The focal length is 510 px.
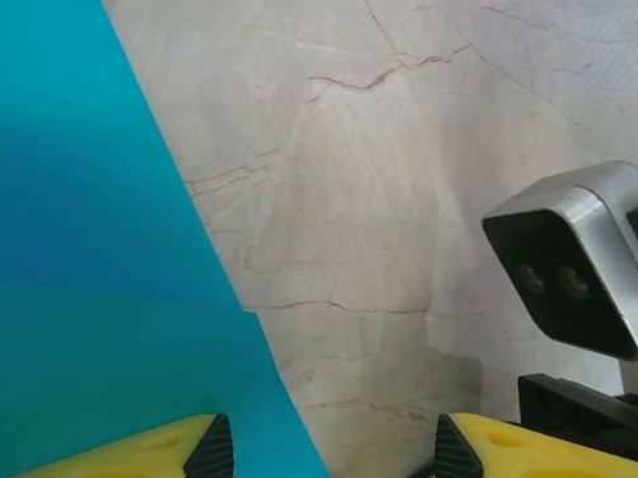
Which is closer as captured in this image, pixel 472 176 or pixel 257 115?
pixel 257 115

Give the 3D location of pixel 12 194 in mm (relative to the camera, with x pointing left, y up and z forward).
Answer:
(44, 6, 73)

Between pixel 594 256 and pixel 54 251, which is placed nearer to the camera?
pixel 54 251

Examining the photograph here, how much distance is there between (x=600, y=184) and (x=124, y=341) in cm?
10.1

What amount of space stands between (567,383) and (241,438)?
10.9 cm

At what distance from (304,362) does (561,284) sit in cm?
6.6

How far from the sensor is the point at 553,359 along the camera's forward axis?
0.204m

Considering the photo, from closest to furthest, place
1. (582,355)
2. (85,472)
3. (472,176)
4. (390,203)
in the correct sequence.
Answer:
(85,472) < (390,203) < (472,176) < (582,355)

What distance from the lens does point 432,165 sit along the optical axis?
14.4 centimetres

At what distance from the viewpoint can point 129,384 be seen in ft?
0.276

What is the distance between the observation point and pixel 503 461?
69mm

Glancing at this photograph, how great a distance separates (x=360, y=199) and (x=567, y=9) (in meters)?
0.147

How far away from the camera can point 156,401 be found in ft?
0.287

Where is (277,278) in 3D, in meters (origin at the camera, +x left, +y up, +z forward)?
(0.009, -0.008, 0.107)

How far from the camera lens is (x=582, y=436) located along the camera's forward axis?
12.5cm

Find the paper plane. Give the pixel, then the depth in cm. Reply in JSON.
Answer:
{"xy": [53, 274], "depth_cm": 7.6}

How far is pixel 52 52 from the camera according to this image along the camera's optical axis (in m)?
0.076

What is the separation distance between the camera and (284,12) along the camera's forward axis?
0.107 metres
